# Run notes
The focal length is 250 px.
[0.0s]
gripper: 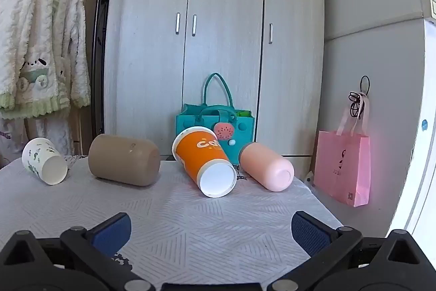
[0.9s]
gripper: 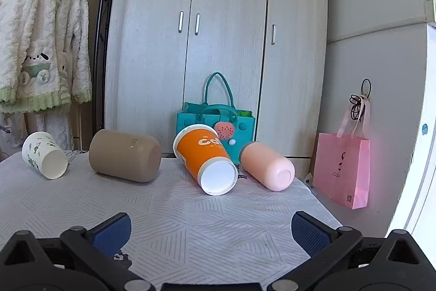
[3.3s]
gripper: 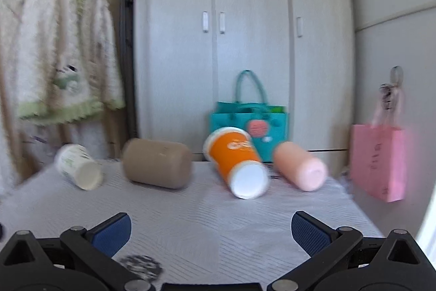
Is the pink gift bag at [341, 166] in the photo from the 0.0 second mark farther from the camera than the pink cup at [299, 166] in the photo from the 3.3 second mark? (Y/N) Y
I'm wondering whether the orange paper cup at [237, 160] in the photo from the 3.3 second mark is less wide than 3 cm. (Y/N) N
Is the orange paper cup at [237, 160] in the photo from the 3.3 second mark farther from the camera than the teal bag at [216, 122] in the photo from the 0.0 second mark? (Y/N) N
